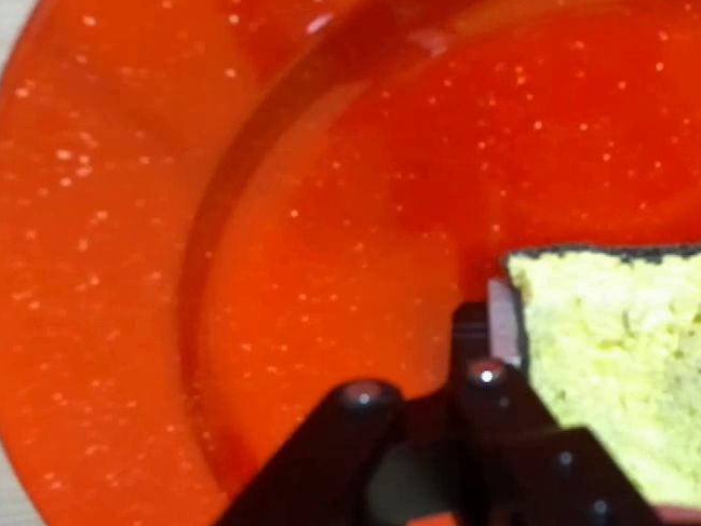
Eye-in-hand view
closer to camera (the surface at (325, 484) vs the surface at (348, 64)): the surface at (325, 484)
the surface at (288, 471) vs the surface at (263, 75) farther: the surface at (263, 75)
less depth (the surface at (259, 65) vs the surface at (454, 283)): the surface at (259, 65)
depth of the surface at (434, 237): 16 cm
